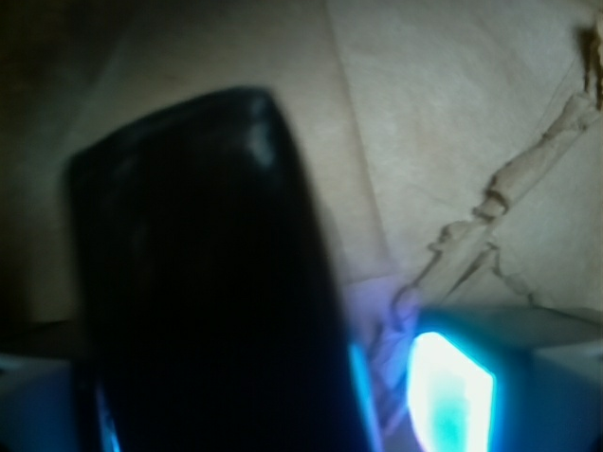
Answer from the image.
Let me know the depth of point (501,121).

79mm

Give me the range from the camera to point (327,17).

76mm

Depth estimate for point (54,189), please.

77mm

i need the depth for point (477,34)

77mm

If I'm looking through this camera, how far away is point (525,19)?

77mm

